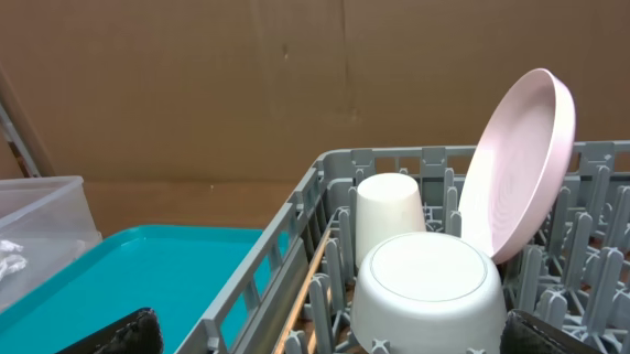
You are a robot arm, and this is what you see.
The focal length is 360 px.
Measured along the approach axis, the fingertips are short of the teal tray located at (160, 268) by 30.8 cm.
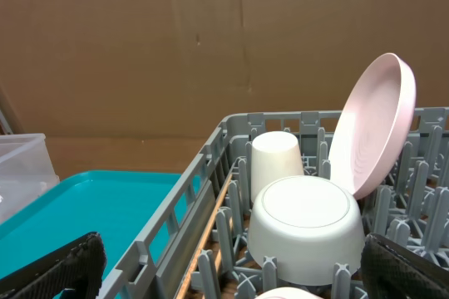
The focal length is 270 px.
Measured along the approach axis, the fingertips are short of the teal tray located at (102, 202) by 31.1 cm.
